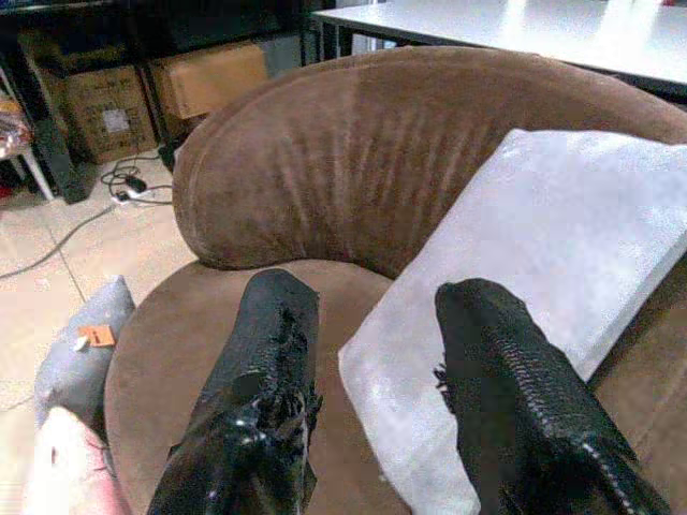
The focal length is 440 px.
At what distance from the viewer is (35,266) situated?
1446 mm

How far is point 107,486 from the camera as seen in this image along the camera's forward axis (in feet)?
1.84

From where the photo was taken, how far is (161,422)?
550mm

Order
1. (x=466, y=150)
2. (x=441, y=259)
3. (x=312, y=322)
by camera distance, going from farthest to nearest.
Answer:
(x=466, y=150) > (x=441, y=259) > (x=312, y=322)

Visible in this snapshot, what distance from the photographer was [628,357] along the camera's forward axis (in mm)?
383

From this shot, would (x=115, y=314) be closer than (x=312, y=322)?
No

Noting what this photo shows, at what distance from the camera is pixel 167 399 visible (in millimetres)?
573

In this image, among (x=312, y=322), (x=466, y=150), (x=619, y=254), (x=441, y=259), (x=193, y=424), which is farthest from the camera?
(x=466, y=150)

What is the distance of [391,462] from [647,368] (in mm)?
247

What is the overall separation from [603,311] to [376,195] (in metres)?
0.44

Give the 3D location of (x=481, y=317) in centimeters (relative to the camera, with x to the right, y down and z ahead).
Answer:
(2.5, 1.1, 8.0)

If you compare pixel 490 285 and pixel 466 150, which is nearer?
pixel 490 285

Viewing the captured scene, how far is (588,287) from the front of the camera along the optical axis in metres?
0.36

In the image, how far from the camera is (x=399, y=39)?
88.6 centimetres

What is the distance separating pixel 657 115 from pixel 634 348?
0.31 metres

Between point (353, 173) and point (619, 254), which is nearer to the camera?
point (619, 254)

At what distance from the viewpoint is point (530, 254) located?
1.301 feet

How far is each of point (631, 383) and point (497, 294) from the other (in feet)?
1.23

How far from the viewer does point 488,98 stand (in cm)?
62.8

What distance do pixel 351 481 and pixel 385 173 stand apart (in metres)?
0.46

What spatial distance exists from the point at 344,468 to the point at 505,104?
0.52 m

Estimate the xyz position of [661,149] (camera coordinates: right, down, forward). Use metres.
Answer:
(0.276, -0.092, 0.377)

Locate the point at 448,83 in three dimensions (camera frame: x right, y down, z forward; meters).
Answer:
(0.160, -0.264, 0.666)
